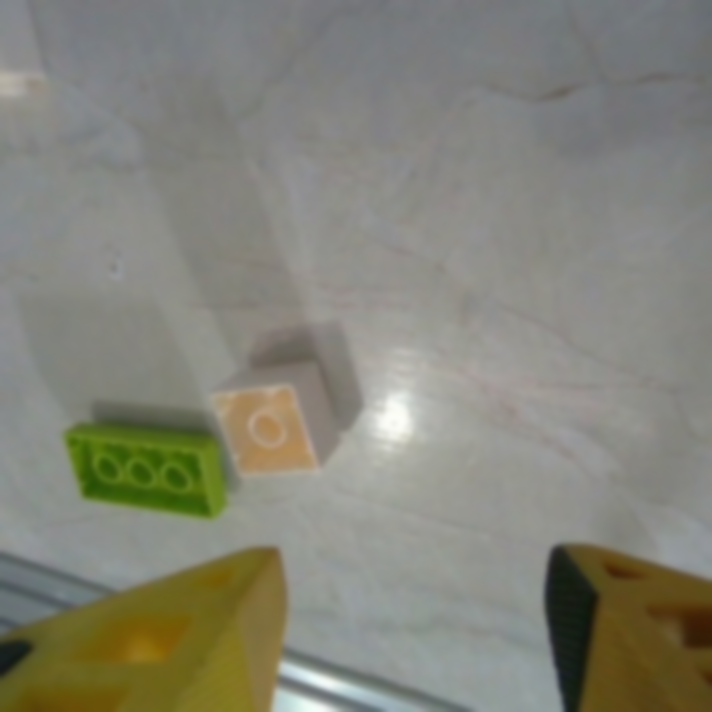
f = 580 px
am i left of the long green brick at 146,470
no
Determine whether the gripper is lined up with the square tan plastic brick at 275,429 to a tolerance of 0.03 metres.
no
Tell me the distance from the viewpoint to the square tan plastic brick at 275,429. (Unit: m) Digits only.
0.187
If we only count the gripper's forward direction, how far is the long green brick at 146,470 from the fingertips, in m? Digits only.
0.118
